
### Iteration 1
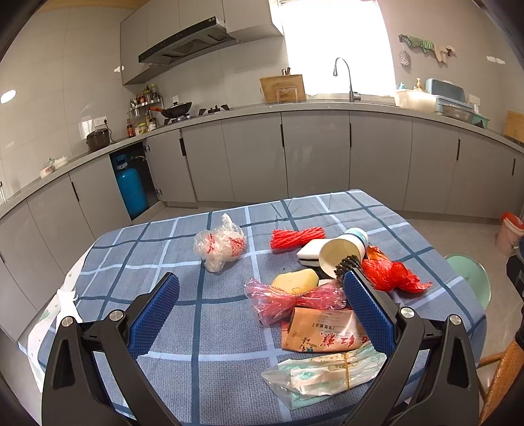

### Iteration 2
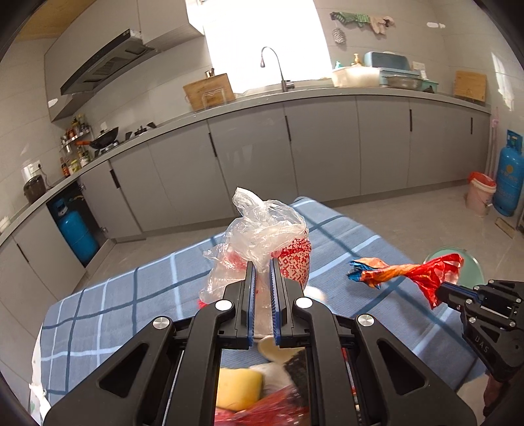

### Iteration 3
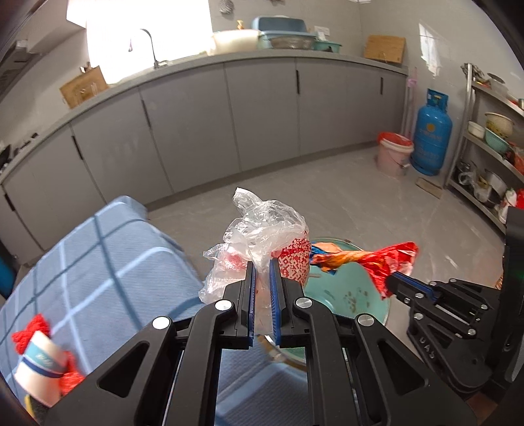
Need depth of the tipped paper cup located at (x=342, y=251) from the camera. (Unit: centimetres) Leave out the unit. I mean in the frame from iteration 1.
28.0
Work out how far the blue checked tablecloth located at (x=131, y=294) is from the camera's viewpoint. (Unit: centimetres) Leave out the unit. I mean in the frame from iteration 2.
35.2
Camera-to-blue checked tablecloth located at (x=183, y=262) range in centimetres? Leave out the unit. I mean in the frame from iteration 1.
40.6
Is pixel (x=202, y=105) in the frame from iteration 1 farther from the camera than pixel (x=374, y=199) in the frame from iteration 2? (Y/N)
Y
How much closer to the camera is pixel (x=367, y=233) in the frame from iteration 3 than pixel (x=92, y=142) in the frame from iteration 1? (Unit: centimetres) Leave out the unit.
37.0
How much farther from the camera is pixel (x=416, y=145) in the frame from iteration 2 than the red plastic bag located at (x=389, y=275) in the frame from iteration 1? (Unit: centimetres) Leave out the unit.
75.8
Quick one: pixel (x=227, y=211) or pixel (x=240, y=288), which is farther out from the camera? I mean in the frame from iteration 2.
pixel (x=227, y=211)
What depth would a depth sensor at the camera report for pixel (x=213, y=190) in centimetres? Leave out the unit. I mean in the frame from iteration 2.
126.1
